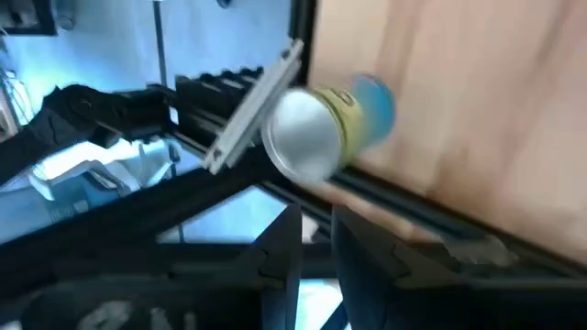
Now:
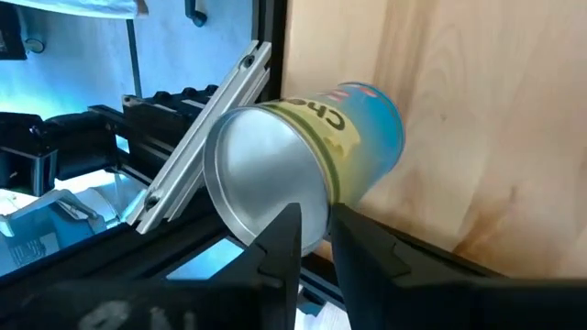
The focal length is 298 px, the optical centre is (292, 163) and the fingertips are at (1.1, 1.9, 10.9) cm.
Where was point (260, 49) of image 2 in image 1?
[294, 46]
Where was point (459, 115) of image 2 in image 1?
[431, 96]
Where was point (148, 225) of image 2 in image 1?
[217, 169]
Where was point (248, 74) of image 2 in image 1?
[286, 65]
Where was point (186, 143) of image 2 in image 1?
[240, 113]
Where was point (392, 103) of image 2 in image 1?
[388, 85]
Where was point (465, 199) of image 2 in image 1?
[433, 157]
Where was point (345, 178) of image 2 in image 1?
[351, 139]
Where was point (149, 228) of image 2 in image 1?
[218, 171]
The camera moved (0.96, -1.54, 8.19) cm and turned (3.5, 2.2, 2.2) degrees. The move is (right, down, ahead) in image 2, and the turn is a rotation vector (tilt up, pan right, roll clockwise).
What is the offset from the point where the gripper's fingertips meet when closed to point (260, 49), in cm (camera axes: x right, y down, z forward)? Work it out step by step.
Same point in image 1: (294, 46)
Lens distortion: small
With the camera's turn undone = (294, 46) rotated by (-3.5, -2.2, -2.2) degrees = (279, 67)
Parallax in x = 279 − 260 = 19 px
Pixels from centre = 279 − 292 = -13 px
Depth = (focal length × move right − pixels from centre × move ahead) ÷ parallax = (298 × 0.96 − (-13) × 8.19) ÷ 19 = (286.08 − (-106.47)) ÷ 19 = 392.55 ÷ 19 = 20.7 cm
Right of the camera = (x − centre x) × depth ÷ focal length = (260 − 292) × 20.7 ÷ 298 = -2.2 cm
Down from the camera = (y − centre y) × depth ÷ focal length = (49 − 163) × 20.7 ÷ 298 = -7.9 cm
Offset = (right, down, depth) − fingertips = (-2.2, -7.9, 20.7) − (1.1, 1.9, 10.9) = (-3.3, -9.8, 9.8) cm
Would closing now pinch that exact spot? no
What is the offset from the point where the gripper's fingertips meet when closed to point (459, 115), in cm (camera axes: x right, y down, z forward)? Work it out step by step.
Same point in image 1: (431, 96)
Lens distortion: small
With the camera's turn undone = (431, 96) rotated by (-3.5, -2.2, -2.2) degrees = (413, 111)
Parallax in x = 413 − 459 = -46 px
Pixels from centre = 413 − 292 = 121 px
Depth = (focal length × move right − pixels from centre × move ahead) ÷ parallax = (298 × 0.96 − 121 × 8.19) ÷ (-46) = (286.08 − 990.99) ÷ (-46) = -704.91 ÷ (-46) = 15.3 cm
Right of the camera = (x − centre x) × depth ÷ focal length = (459 − 292) × 15.3 ÷ 298 = 8.6 cm
Down from the camera = (y − centre y) × depth ÷ focal length = (115 − 163) × 15.3 ÷ 298 = -2.5 cm
Offset = (right, down, depth) − fingertips = (8.6, -2.5, 15.3) − (1.1, 1.9, 10.9) = (7.5, -4.4, 4.4) cm
Would closing now pinch that exact spot? no
